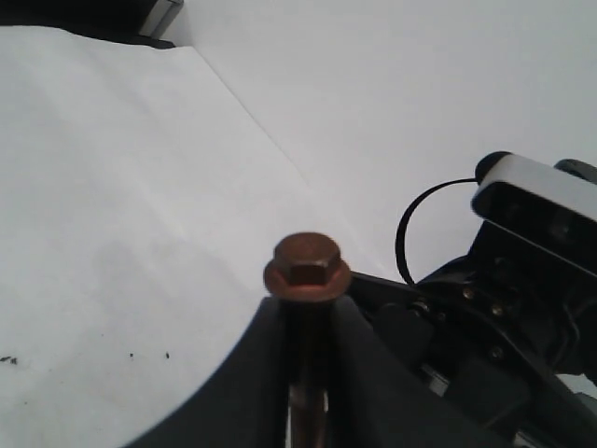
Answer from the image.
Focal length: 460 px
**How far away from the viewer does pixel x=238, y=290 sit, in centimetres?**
roughly 46.3 cm

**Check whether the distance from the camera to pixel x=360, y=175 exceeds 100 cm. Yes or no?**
no

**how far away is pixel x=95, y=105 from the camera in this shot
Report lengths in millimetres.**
roughly 500 mm

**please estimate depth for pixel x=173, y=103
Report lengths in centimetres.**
roughly 63.0 cm

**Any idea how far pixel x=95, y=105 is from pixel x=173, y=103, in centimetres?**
roughly 14.2 cm

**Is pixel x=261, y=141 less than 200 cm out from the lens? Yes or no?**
yes

